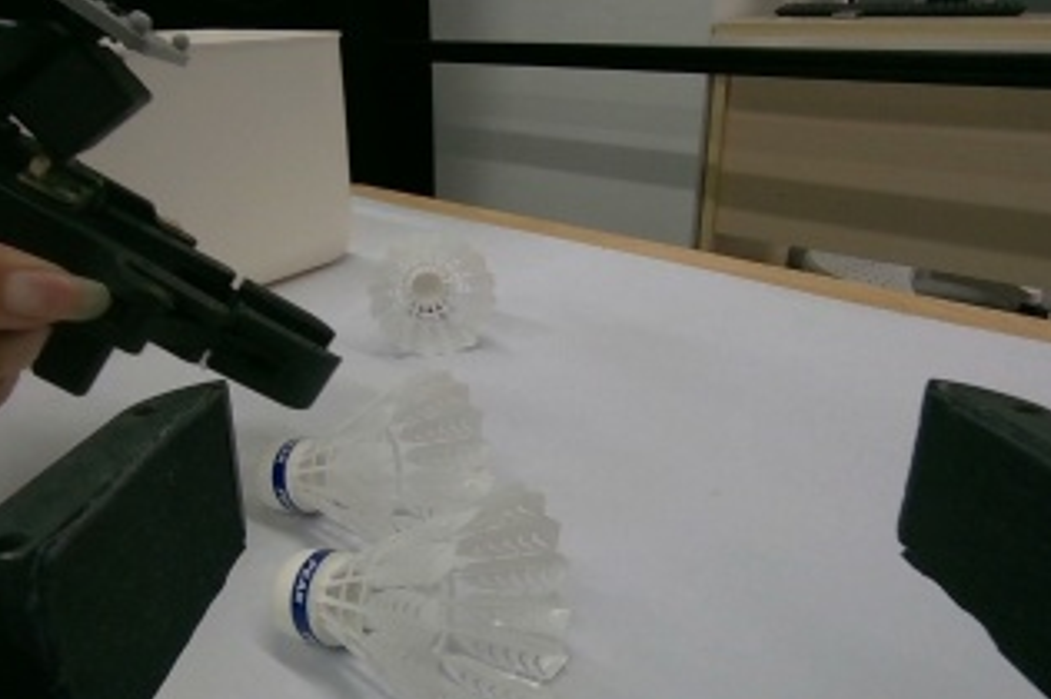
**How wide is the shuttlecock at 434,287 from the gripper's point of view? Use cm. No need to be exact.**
6 cm

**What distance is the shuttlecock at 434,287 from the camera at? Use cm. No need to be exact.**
37 cm

